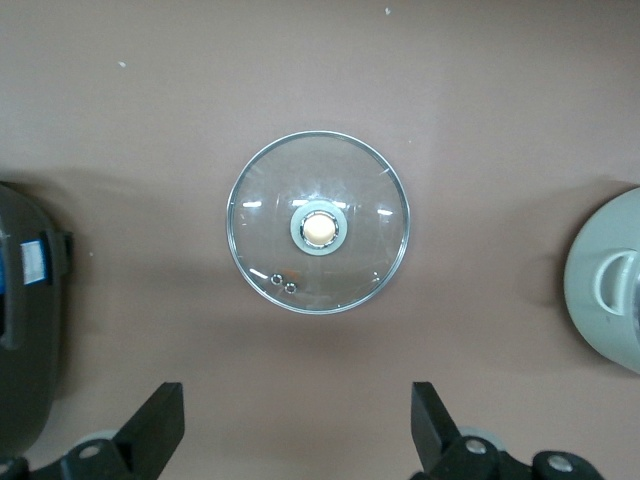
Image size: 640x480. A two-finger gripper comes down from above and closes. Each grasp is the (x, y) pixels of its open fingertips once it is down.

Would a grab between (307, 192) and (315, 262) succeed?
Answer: Yes

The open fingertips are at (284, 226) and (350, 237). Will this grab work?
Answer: Yes

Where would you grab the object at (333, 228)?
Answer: [[284, 237], [352, 214]]

